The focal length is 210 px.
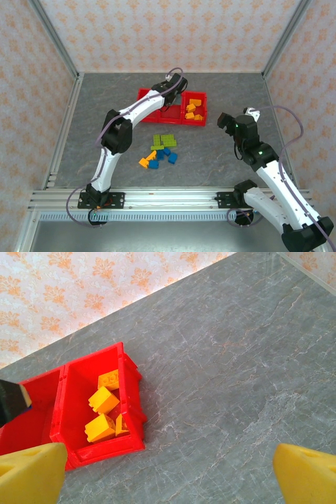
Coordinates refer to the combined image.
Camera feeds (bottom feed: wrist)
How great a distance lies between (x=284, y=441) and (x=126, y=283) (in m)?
0.504

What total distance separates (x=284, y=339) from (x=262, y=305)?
0.305 ft

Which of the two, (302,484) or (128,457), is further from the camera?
(128,457)

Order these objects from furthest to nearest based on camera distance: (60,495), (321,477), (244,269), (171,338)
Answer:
(244,269) → (171,338) → (60,495) → (321,477)

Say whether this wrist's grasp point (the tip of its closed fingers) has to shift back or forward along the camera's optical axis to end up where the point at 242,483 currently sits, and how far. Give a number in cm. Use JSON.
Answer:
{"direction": "forward", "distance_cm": 17.0}

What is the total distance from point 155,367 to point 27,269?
37.4 centimetres

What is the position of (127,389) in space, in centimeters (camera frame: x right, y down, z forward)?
(-6.7, 2.1, 32.3)

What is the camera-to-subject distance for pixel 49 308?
538mm

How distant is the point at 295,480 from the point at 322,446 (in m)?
0.231

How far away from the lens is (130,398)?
306mm

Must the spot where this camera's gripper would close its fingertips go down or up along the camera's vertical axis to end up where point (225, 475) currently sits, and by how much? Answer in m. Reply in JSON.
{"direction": "down", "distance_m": 0.097}

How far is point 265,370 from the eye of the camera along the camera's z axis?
33.1 cm

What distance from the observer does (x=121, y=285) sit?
538mm

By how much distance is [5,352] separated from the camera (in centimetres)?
59.8

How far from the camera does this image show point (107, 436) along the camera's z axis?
0.341 metres

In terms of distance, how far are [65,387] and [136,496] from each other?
0.686ft

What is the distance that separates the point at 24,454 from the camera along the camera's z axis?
79mm

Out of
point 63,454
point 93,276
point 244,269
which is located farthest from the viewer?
point 93,276

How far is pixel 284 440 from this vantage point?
0.271 metres

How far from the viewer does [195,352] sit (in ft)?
1.303

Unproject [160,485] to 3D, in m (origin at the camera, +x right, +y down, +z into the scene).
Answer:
(-0.014, 0.158, 0.294)

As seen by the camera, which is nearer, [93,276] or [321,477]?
[321,477]

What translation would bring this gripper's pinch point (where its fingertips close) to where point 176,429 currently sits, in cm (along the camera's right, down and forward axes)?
(1.0, 5.0, 23.6)

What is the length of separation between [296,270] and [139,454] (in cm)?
47.5

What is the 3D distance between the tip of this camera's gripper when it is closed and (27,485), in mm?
55

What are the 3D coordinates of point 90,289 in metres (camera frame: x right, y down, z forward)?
(-0.207, -0.225, 0.527)
